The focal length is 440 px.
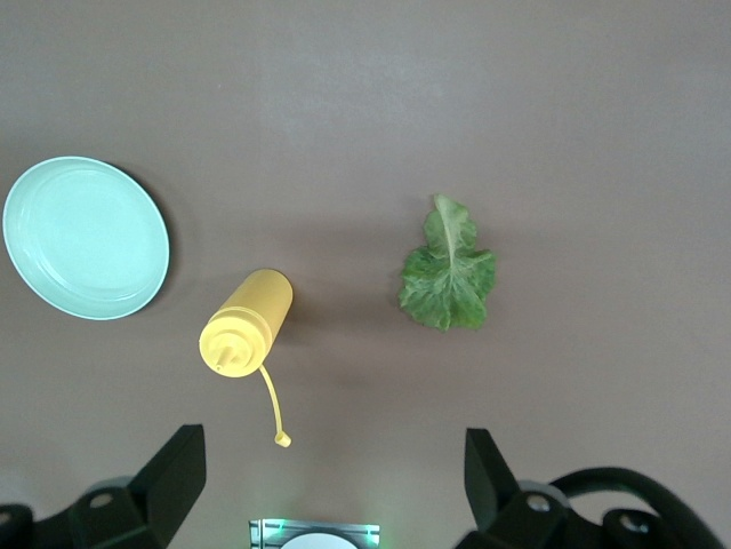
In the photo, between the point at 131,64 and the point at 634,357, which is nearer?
the point at 131,64

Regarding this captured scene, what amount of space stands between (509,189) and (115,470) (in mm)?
676

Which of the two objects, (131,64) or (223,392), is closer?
(131,64)

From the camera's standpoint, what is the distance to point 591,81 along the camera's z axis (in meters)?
0.48

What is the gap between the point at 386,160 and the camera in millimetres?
512

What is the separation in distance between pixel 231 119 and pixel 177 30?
0.349 feet

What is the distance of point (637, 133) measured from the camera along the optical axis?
1.628 ft

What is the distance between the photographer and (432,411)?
60.4 cm

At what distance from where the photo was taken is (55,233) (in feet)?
1.78

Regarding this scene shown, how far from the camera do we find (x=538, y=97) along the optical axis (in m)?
0.49

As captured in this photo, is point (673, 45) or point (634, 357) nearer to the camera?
point (673, 45)

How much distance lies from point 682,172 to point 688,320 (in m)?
0.19

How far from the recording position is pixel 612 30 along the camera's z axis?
0.47 metres

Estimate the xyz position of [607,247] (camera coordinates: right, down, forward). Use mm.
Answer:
(290, -35, 534)

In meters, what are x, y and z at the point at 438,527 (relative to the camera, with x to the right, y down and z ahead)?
(0.105, 0.378, 0.660)

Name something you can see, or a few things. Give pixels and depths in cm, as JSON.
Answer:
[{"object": "yellow squeeze bottle", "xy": [246, 324], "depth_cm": 39.9}]

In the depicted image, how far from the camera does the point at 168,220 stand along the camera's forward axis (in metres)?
0.54

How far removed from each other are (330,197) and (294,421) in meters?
0.31
